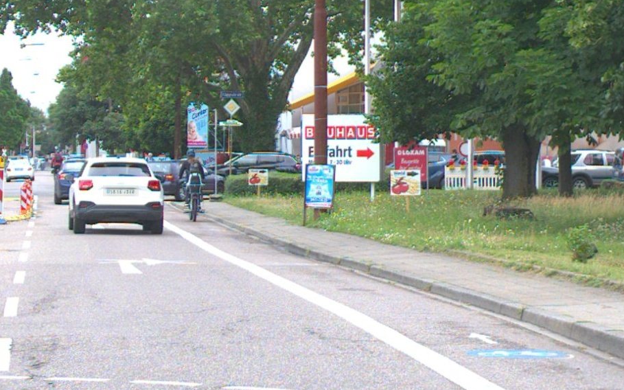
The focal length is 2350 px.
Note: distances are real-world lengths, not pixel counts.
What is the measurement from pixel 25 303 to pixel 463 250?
1016cm

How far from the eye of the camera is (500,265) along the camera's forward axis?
2630 cm

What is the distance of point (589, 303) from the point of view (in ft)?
66.4

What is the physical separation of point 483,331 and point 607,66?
25.7 meters

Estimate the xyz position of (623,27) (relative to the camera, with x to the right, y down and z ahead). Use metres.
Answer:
(5.41, -2.88, 40.91)

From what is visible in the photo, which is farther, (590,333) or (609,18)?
(609,18)

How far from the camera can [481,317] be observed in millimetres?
19855

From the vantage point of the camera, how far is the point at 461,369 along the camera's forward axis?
50.8ft

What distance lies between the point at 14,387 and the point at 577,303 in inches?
292

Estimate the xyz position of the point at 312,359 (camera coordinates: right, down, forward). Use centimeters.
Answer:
(0, 112, 1606)

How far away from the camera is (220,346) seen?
55.1 ft

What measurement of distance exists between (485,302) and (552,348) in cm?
455

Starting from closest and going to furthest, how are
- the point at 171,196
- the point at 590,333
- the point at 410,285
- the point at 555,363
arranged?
1. the point at 555,363
2. the point at 590,333
3. the point at 410,285
4. the point at 171,196

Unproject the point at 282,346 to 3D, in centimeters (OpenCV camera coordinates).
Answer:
(-21, 108, 1694)

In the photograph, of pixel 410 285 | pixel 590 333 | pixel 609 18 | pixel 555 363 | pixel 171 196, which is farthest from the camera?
pixel 171 196

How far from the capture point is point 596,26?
3867 cm

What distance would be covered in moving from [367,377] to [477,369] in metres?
1.00

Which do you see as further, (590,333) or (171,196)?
(171,196)

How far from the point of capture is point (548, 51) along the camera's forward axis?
41408 millimetres

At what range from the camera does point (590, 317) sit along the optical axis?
63.7 ft

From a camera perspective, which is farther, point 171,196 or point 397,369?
point 171,196

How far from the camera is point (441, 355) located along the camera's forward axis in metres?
16.5

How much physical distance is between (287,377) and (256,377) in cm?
20
